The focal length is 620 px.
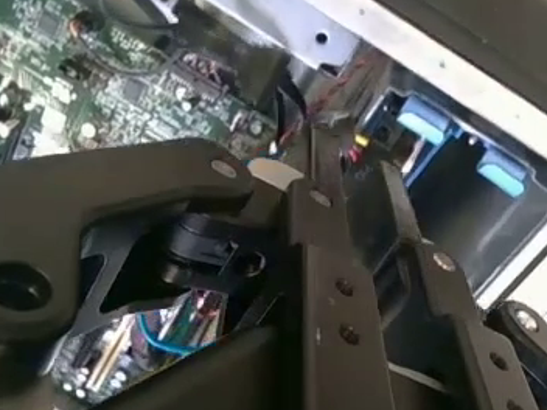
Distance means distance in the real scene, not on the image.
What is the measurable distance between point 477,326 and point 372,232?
43 millimetres

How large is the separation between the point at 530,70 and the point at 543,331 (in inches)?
3.47

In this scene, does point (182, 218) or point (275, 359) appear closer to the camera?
point (275, 359)

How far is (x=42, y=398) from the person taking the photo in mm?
73

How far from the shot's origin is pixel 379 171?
0.501ft

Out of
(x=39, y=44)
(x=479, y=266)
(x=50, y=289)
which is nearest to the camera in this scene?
(x=50, y=289)

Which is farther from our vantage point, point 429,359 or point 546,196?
point 546,196

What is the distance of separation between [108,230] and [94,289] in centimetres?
1.0

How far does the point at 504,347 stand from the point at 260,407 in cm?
4.4

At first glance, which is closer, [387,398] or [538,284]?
[387,398]

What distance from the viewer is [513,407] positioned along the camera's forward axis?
0.084 metres

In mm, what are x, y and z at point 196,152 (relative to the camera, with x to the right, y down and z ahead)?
(-14, -9, 113)

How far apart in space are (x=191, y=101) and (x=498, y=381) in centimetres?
29.5

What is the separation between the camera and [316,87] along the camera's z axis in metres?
0.346

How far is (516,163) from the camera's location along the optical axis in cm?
19.9

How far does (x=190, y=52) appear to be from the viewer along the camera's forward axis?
0.344 meters

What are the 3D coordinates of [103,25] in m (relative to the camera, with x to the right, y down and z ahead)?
(-0.095, -0.101, 0.354)

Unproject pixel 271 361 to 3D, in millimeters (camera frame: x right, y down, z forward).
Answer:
(0, 21, 83)

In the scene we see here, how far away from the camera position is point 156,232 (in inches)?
4.23

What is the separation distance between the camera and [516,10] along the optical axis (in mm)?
166

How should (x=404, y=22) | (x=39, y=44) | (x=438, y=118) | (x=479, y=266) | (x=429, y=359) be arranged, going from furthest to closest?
(x=39, y=44), (x=479, y=266), (x=438, y=118), (x=404, y=22), (x=429, y=359)

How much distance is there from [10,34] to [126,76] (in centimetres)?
7.3

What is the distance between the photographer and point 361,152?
20.6cm
